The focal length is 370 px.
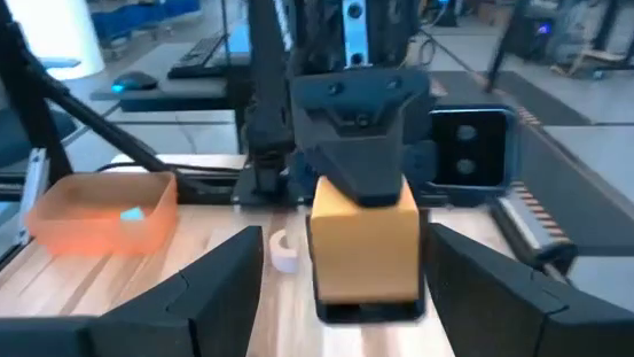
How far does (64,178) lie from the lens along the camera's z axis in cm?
58.3

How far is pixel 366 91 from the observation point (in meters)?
0.157

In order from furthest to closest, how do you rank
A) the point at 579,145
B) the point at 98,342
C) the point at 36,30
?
1. the point at 36,30
2. the point at 579,145
3. the point at 98,342

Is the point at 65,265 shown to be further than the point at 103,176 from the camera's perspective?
No

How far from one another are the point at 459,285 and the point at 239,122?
0.967 metres

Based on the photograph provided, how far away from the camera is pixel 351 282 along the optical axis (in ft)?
0.371

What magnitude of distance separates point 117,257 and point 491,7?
20.263 ft

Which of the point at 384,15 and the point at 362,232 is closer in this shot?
the point at 362,232

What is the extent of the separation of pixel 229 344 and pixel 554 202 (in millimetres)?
2598

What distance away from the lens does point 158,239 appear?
1.779 feet

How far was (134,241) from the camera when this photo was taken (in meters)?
0.525

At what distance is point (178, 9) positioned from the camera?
4816 millimetres

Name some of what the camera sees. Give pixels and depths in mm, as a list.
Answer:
- block (364, 245): 109 mm

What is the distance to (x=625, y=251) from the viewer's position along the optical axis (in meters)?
1.870

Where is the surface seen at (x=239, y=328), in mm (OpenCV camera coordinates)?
(-17, 33, 81)

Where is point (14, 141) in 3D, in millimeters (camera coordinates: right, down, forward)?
(-1311, -159, 1556)

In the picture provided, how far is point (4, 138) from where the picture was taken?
1567 mm

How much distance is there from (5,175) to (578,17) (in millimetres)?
5535
